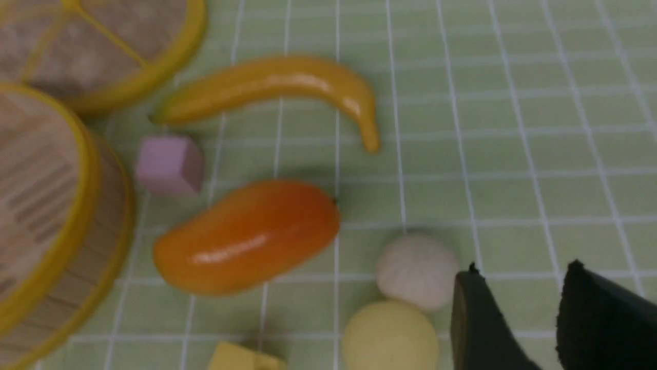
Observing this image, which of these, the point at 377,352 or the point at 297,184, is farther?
the point at 297,184

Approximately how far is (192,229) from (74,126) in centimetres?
12.8

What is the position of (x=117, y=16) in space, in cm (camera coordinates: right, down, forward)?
(-22.4, -18.0, 47.6)

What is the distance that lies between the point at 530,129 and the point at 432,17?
0.531ft

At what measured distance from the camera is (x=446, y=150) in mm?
381

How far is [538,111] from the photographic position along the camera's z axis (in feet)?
1.287

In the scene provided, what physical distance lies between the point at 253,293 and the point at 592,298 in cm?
26.6

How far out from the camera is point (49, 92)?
0.421 metres

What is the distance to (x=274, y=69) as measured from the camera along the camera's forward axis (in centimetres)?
40.4

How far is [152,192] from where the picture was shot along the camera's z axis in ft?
1.241

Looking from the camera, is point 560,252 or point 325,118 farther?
point 325,118

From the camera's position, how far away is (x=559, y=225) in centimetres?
33.7

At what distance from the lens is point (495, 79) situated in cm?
41.6

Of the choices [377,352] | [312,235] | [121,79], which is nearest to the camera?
[377,352]

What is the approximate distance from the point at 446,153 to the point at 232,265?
19.4 cm

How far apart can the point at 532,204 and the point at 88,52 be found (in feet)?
1.378

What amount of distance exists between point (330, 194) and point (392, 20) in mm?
210

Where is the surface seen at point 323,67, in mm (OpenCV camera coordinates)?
(-13, -109, 403)

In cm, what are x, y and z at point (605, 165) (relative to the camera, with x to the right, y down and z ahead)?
(20.5, -2.2, 35.9)

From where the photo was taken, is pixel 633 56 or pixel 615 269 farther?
pixel 633 56

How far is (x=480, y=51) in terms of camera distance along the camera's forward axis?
1.428 feet

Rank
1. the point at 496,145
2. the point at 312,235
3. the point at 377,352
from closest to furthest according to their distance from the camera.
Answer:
the point at 377,352, the point at 312,235, the point at 496,145

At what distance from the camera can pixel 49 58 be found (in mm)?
445
